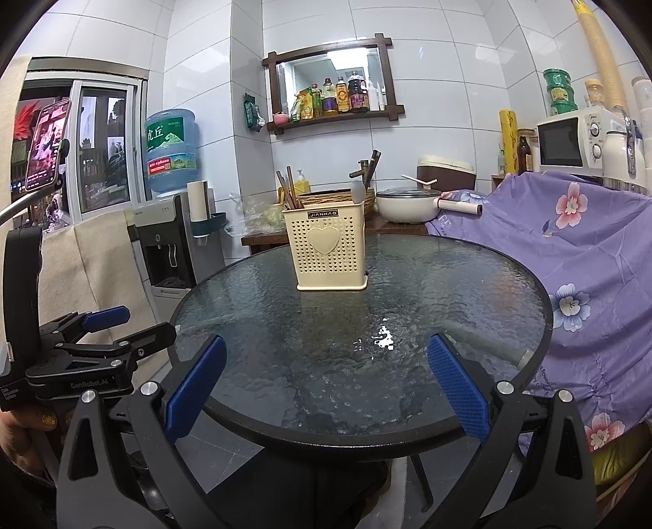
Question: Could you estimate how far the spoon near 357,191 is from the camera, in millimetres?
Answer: 405 millimetres or so.

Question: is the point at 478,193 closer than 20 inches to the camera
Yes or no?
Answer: No

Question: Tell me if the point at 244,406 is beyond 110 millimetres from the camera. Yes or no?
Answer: Yes

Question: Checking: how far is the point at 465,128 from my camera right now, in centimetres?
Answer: That's 109.6 centimetres.

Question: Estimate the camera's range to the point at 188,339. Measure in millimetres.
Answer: 349 millimetres from the camera.

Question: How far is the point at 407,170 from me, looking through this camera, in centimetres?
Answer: Estimated at 126.2 centimetres.

